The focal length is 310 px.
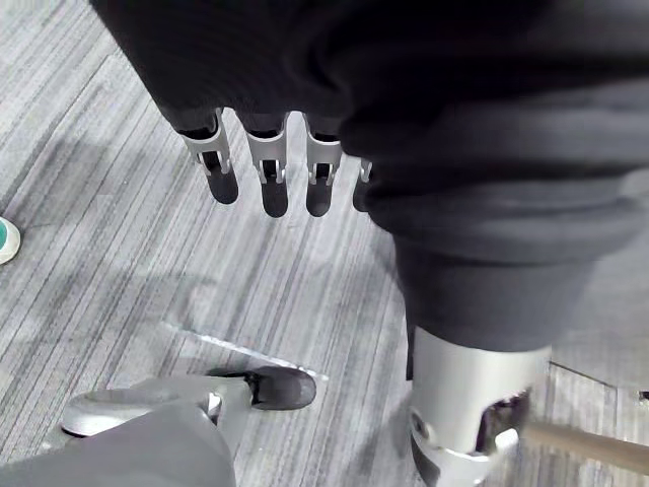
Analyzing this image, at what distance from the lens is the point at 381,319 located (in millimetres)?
572

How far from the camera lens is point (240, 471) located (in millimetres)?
466

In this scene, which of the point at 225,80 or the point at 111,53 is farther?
the point at 111,53

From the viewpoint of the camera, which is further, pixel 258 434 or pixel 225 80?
pixel 258 434

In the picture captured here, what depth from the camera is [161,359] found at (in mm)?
482

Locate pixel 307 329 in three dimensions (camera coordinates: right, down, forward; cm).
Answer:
(-4.4, 13.2, 53.9)

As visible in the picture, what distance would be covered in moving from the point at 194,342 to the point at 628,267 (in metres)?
0.561

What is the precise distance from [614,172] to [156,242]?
59.0 cm

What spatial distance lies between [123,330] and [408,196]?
559 millimetres

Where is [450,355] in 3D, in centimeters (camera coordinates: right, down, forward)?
(2.9, 2.5, 7.6)

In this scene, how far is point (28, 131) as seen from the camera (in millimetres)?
527

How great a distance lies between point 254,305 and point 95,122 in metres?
0.446

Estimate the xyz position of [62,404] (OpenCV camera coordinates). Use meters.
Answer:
(-0.392, 0.217, 0.440)

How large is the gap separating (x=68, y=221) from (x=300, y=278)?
39.4cm

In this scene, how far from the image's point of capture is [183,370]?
48.5 cm

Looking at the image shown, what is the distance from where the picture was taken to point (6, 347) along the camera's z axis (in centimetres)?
44.1

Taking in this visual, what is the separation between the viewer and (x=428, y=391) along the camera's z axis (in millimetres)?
86

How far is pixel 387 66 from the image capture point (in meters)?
0.048

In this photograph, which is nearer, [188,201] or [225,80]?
[225,80]

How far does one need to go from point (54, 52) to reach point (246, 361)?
693 millimetres

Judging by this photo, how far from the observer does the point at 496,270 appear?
60 mm
